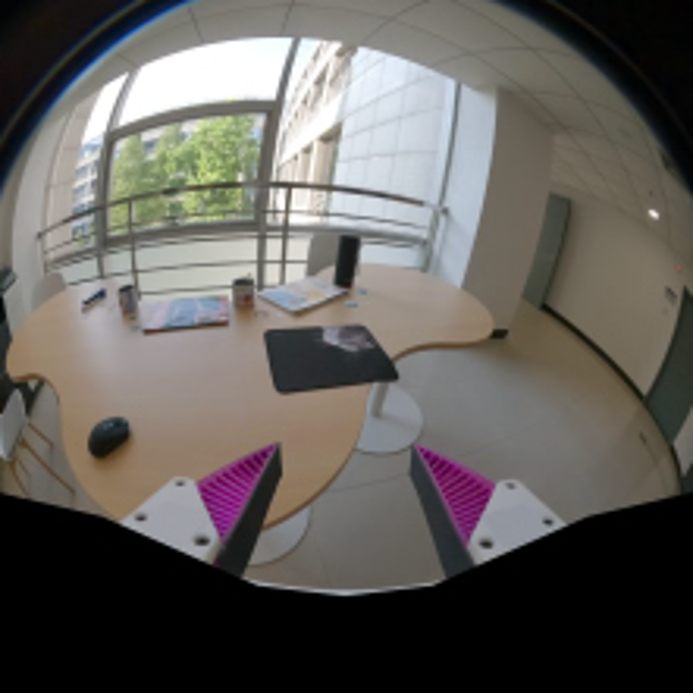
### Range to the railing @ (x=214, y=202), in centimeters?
It's roughly 168.7 cm from the lens.

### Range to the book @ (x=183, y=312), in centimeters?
It's roughly 75.1 cm from the lens.

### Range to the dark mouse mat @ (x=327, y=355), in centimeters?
It's roughly 67.7 cm from the lens.

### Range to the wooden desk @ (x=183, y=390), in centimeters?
It's roughly 50.0 cm from the lens.

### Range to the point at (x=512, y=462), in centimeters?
It's roughly 130.9 cm from the lens.

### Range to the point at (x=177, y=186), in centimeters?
It's roughly 150.6 cm from the lens.

